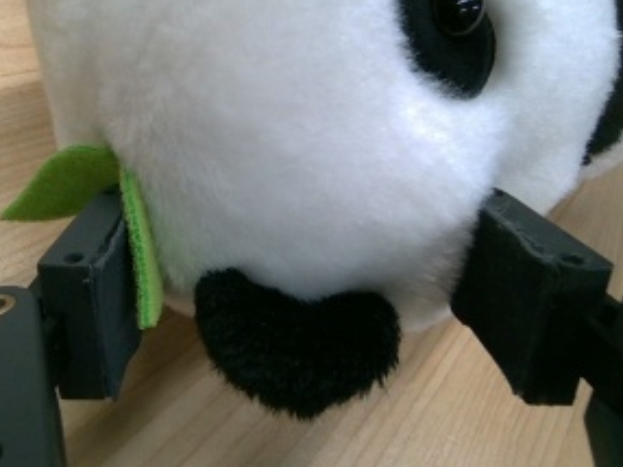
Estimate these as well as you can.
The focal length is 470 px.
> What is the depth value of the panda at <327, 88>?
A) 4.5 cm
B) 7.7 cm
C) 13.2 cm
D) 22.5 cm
B) 7.7 cm
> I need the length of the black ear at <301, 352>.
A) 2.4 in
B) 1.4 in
B) 1.4 in
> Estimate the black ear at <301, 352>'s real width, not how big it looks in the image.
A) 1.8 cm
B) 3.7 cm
A) 1.8 cm
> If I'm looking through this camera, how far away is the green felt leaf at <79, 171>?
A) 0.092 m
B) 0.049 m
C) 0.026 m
A) 0.092 m
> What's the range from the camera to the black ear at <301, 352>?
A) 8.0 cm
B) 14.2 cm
A) 8.0 cm
